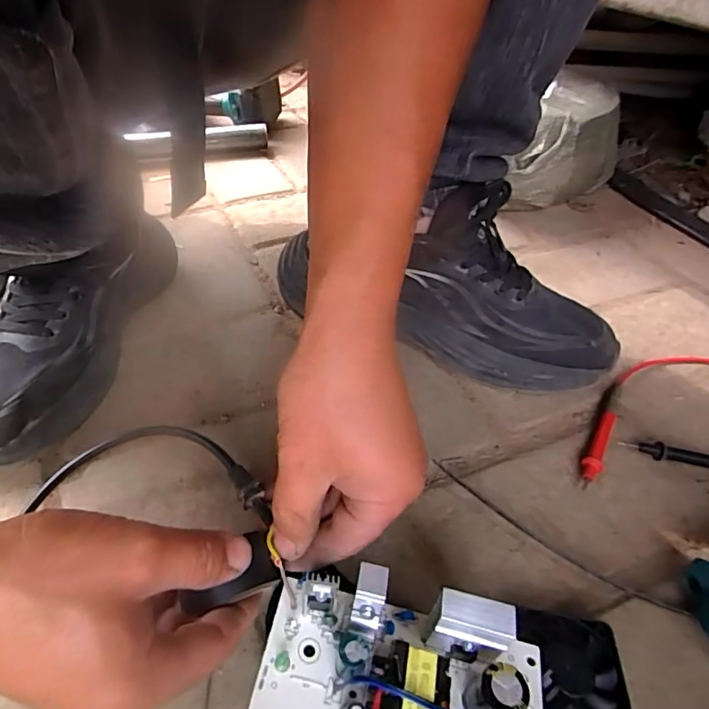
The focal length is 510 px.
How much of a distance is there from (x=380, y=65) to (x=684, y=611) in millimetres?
317

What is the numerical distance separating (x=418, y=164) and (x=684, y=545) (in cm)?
28.3

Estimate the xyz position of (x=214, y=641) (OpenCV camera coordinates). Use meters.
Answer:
(-0.057, 0.116, 0.204)

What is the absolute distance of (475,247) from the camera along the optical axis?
373mm

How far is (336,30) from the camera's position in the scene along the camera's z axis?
233mm

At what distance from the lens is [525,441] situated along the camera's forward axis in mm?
379

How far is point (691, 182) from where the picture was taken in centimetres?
70.7

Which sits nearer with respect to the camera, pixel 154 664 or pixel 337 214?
pixel 154 664

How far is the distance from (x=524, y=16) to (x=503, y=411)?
0.831 ft

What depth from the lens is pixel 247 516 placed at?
12.40 inches

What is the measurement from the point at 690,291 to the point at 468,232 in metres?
0.295

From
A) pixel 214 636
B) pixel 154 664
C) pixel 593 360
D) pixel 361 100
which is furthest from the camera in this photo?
pixel 593 360

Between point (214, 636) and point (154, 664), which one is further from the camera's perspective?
point (214, 636)

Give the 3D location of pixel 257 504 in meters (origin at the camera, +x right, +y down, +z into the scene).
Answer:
(-0.052, 0.079, 0.268)

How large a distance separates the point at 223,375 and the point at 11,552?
0.243 meters

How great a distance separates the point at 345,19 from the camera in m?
0.229

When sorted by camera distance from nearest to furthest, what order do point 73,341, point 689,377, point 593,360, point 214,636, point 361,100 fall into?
point 214,636 < point 361,100 < point 73,341 < point 593,360 < point 689,377

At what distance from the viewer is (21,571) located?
0.161m

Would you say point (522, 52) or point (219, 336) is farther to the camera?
point (219, 336)

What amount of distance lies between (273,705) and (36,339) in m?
0.267

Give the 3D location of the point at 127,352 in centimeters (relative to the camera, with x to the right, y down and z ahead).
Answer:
(-19.0, -0.2, 40.8)

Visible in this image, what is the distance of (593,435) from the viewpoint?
38.0 cm

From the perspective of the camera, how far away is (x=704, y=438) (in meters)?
0.393
